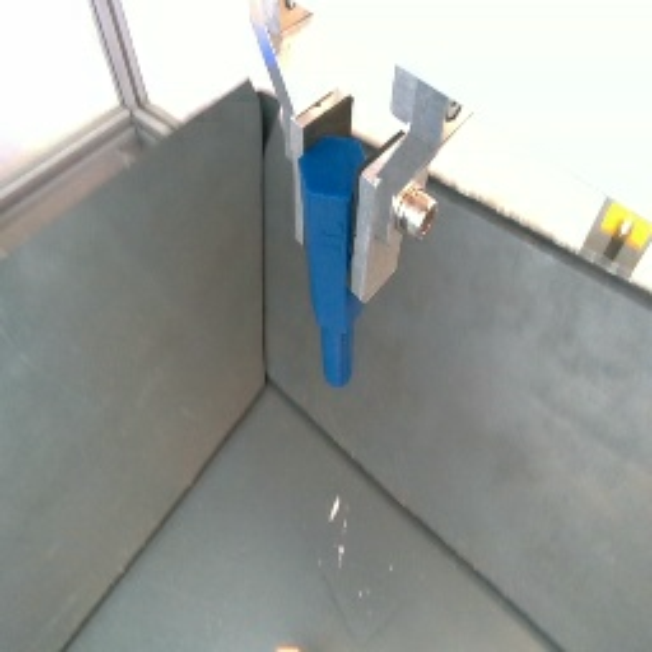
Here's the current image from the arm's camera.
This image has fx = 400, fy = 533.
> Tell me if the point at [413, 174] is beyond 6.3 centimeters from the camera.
yes
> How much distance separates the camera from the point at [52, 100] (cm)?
66.8 centimeters
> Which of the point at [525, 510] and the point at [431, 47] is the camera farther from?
the point at [525, 510]
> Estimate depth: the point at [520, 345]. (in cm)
31.4 centimeters
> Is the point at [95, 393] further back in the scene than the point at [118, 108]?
no
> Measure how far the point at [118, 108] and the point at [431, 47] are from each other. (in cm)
82.6 centimeters
